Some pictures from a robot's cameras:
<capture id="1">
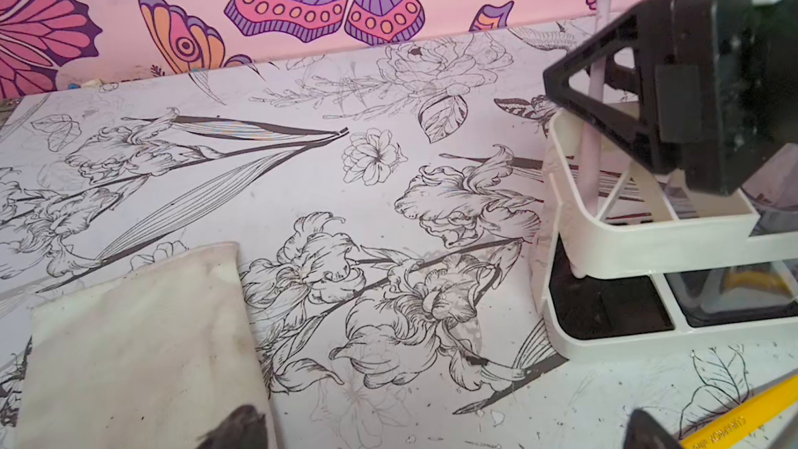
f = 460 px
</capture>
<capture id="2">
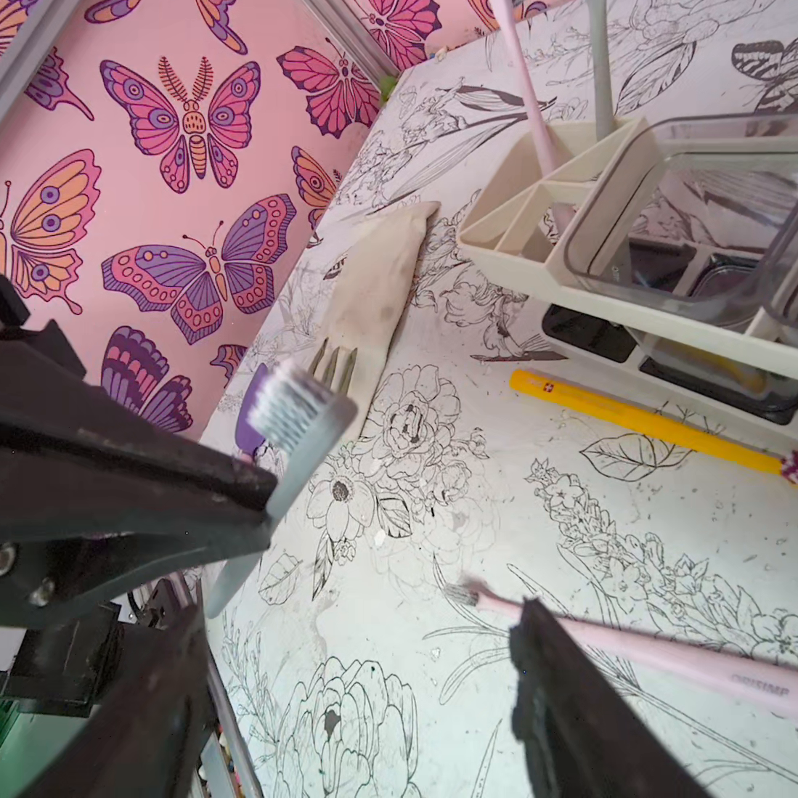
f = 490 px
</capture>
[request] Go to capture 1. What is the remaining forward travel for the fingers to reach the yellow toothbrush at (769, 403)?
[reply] 10.4 cm
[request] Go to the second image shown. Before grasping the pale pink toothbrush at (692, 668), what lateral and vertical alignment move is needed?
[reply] 14.2 cm right, 11.8 cm down
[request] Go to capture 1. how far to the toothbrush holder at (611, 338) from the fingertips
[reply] 19.2 cm
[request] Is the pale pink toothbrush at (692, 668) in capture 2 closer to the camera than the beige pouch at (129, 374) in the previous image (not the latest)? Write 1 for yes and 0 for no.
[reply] 1
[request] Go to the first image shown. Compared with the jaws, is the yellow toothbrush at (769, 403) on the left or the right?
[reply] Right
